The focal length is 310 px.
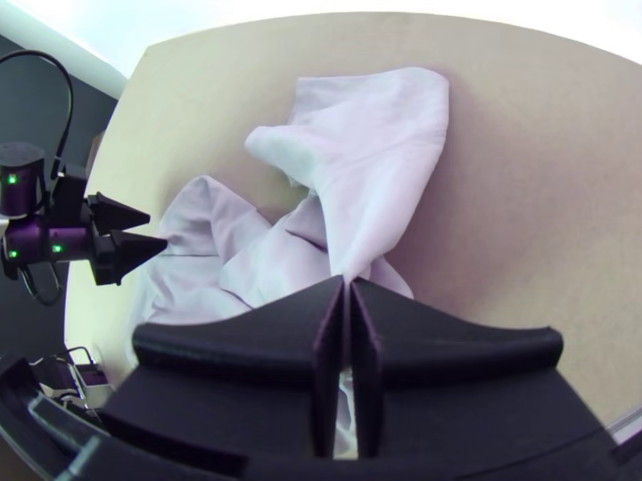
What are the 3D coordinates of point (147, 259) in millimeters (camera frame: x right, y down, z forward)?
(-191, 26, 299)

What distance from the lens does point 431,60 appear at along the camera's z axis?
0.24 metres

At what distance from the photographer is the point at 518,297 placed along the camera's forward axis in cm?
19.2

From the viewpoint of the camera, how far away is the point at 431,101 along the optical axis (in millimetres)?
217

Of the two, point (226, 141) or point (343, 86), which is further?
point (226, 141)

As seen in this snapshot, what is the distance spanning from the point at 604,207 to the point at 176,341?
274mm

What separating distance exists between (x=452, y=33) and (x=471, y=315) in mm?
265

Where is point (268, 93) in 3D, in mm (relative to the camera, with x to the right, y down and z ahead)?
(-63, -167, 319)

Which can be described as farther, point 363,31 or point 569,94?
point 363,31

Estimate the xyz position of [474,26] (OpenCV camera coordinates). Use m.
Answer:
(0.152, -0.212, 0.222)

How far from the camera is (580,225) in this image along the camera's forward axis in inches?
6.83

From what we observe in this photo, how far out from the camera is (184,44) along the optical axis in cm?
43.9

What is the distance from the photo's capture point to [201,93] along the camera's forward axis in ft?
1.24

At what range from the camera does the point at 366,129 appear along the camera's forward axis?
22.0 cm

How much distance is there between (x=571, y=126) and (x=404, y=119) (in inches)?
5.89

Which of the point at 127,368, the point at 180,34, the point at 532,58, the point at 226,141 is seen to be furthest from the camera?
the point at 180,34

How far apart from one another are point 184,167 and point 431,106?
30.8cm

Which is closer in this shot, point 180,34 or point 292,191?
point 292,191

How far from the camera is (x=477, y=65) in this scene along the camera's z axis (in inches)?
8.66

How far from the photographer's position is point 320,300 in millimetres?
78

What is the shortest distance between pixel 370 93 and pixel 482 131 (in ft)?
0.34

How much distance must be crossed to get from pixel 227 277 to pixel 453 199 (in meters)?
0.20

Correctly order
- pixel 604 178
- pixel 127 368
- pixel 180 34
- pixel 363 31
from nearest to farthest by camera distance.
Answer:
1. pixel 604 178
2. pixel 363 31
3. pixel 127 368
4. pixel 180 34
